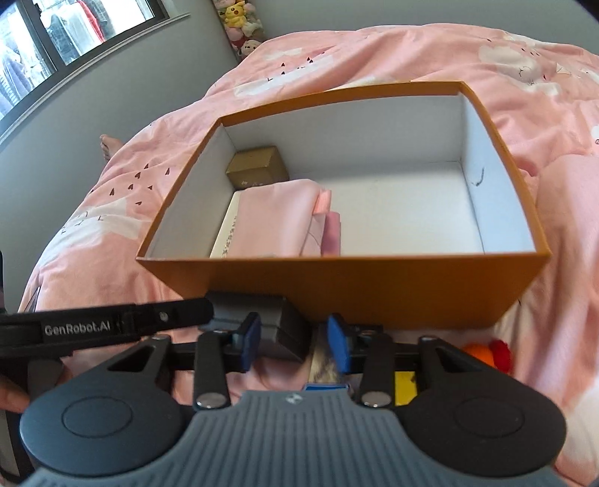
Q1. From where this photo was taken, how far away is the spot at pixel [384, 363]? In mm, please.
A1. 74

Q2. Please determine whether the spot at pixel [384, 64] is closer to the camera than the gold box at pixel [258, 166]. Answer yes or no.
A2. no

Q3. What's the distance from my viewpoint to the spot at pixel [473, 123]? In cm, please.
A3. 22.4

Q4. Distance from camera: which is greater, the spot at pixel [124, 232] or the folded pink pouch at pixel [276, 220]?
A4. spot at pixel [124, 232]

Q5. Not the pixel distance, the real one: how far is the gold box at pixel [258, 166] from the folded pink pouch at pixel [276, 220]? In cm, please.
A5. 10.3

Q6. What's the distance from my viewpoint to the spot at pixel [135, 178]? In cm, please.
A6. 44.6

